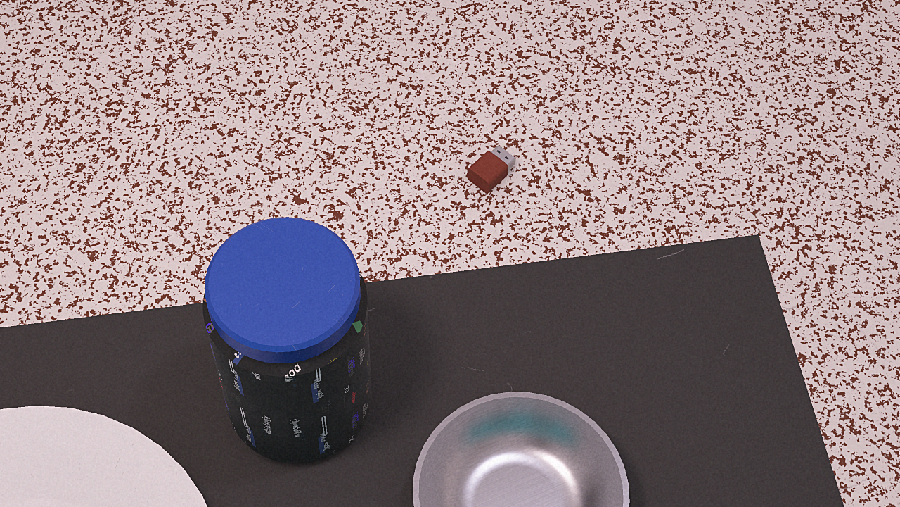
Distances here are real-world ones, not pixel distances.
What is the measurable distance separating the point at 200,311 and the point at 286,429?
0.116 m

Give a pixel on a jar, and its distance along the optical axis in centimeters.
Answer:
(290,338), 60.3 centimeters

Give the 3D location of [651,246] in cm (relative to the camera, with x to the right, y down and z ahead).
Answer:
(11.3, -0.4, 78.3)

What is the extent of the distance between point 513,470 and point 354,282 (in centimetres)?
15.2

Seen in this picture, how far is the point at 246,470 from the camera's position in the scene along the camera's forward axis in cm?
70.7

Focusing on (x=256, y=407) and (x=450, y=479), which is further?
(x=450, y=479)

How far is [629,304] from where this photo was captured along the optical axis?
76.2 cm

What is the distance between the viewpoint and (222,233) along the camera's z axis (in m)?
0.779

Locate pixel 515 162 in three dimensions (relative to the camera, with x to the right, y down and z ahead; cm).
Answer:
(3.8, -5.2, 80.1)

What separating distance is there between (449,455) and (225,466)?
0.376 feet

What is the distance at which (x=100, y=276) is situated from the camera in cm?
76.2

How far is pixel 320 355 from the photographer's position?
0.617m

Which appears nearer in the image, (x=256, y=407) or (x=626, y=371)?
(x=256, y=407)

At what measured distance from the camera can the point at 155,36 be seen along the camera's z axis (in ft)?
2.784

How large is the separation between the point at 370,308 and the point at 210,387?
0.096 m

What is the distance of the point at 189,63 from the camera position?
839mm

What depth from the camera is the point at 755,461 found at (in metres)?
0.717
